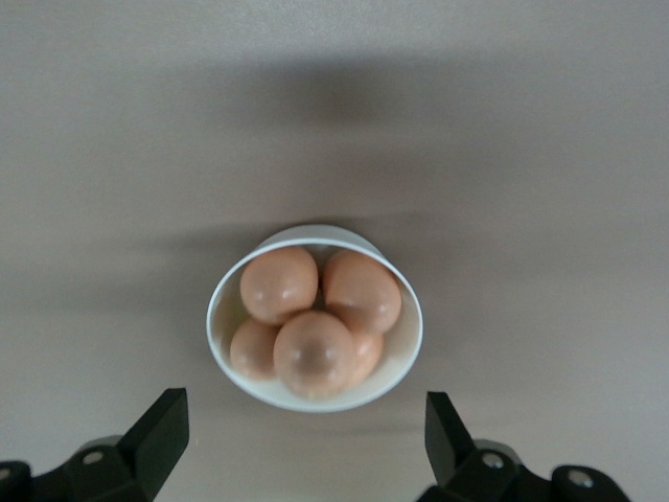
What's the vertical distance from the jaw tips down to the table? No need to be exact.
11 cm
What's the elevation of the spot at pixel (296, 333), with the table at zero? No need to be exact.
6 cm
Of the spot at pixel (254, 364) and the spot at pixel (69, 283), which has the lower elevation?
The spot at pixel (69, 283)
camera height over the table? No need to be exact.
22 cm
